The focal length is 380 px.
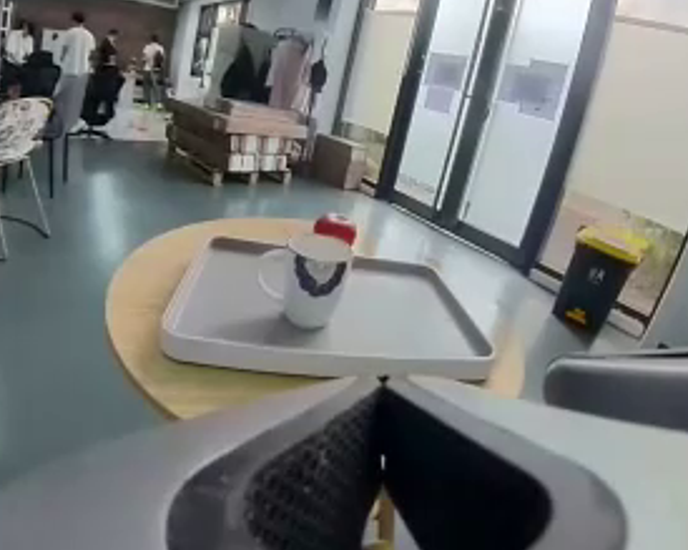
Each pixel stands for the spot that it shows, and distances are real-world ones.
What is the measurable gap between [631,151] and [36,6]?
6.418 meters

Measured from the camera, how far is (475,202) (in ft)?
9.386

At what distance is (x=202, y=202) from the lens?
2542 millimetres

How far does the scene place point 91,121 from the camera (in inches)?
146.34

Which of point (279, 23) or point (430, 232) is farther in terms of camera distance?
point (279, 23)

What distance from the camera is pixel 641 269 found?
206.2cm

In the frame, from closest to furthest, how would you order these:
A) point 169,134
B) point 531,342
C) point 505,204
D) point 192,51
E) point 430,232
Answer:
point 531,342
point 505,204
point 430,232
point 169,134
point 192,51

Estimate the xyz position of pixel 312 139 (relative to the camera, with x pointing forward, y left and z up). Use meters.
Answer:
(3.571, 0.323, 1.331)

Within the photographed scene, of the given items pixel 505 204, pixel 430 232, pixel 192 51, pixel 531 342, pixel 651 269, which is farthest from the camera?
pixel 192 51

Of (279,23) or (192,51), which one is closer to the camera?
(279,23)

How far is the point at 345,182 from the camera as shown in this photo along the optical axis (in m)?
3.466

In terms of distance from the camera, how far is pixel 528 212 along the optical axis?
256.1cm

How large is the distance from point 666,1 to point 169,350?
3.005 m

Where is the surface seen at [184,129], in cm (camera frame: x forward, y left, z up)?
(314.4, 147.4, 127.7)

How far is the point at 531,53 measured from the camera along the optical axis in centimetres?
224.5

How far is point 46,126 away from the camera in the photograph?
1.810 metres

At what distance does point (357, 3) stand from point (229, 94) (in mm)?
1683

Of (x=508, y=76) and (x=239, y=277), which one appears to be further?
(x=508, y=76)

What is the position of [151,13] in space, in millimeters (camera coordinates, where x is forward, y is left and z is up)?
(4235, 2802, 3541)

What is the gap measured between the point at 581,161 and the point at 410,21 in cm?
205.0

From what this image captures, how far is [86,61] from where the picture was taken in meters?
3.508

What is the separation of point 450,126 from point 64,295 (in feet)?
9.293

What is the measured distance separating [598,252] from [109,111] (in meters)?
4.913
